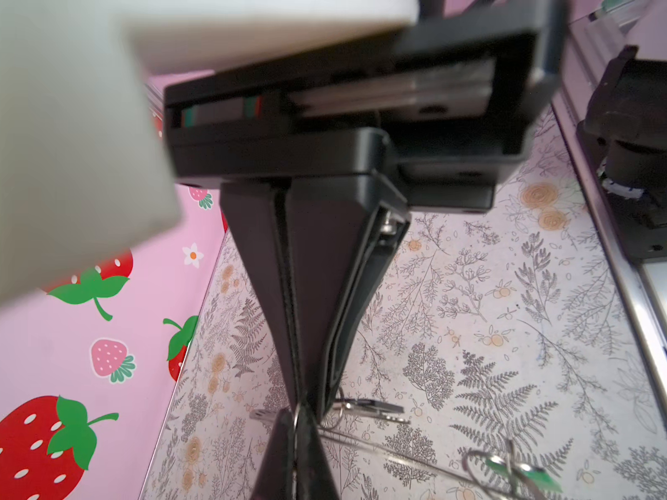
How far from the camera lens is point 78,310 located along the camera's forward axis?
46.7 centimetres

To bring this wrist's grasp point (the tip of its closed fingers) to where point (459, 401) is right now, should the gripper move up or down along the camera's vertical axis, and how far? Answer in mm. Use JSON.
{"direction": "down", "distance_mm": 109}

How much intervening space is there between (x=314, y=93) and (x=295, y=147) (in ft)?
0.046

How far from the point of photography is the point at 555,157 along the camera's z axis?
1.418 ft

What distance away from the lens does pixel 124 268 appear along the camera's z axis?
0.551 meters

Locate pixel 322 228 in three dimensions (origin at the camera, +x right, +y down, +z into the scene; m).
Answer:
(-0.003, -0.005, 0.068)

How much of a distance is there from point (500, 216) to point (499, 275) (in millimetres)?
86

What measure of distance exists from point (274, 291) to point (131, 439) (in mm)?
675

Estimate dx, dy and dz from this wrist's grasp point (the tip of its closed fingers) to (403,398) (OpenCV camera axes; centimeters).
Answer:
(10.0, 12.3, 27.5)

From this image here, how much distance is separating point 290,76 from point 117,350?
662 millimetres

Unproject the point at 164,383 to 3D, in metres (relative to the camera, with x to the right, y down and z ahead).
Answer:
(-0.388, 0.285, 0.579)

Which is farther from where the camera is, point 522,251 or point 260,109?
point 522,251

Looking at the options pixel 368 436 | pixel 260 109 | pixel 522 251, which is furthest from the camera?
pixel 522 251

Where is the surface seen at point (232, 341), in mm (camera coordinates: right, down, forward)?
(-215, 180, 557)

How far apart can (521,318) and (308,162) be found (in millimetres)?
375

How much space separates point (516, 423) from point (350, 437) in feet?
0.611

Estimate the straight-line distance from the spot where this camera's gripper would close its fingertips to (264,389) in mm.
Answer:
428

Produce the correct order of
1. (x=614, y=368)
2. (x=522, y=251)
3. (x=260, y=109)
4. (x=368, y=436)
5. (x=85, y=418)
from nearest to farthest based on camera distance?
(x=260, y=109)
(x=614, y=368)
(x=368, y=436)
(x=522, y=251)
(x=85, y=418)

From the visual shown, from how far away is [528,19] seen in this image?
0.053m

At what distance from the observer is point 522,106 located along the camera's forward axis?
0.198 ft

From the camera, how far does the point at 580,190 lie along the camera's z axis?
398mm

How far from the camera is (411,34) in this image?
0.192 ft

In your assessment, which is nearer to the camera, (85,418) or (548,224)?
(548,224)

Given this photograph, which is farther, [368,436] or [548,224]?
[548,224]

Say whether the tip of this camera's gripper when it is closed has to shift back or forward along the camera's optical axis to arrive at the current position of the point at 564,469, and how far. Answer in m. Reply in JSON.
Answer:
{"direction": "forward", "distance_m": 0.189}

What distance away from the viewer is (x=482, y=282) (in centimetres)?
39.3

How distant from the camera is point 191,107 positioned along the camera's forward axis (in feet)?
0.264
